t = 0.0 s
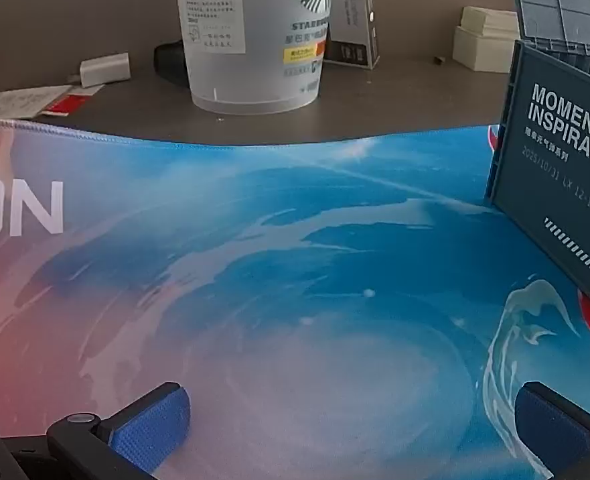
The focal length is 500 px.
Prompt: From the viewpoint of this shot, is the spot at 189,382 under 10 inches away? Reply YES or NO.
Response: YES

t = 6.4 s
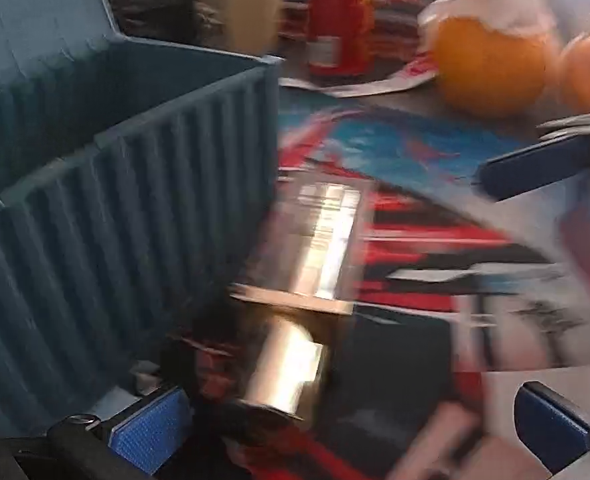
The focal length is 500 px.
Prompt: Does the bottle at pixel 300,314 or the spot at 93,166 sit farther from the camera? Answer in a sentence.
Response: Measured from the camera, the farther of the bottle at pixel 300,314 and the spot at 93,166 is the bottle at pixel 300,314.

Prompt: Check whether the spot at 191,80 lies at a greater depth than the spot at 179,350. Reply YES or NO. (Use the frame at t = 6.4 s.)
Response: YES

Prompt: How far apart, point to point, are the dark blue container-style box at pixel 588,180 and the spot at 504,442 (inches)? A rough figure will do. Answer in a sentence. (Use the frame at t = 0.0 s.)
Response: distance from the dark blue container-style box at pixel 588,180 to the spot at 504,442 is roughly 5 inches

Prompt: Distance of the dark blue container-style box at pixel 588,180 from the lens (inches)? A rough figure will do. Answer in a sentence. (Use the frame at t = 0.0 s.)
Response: The camera is separated from the dark blue container-style box at pixel 588,180 by 8 inches.

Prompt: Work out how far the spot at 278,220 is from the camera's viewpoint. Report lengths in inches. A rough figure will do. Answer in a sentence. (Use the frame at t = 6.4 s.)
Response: The spot at 278,220 lies at roughly 8 inches from the camera.

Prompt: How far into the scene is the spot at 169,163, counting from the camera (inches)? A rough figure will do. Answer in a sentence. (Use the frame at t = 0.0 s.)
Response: The distance from the camera to the spot at 169,163 is 11 inches.

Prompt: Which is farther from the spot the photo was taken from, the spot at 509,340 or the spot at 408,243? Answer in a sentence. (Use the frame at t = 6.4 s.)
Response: Of the spot at 509,340 and the spot at 408,243, the one farther from the camera is the spot at 408,243.

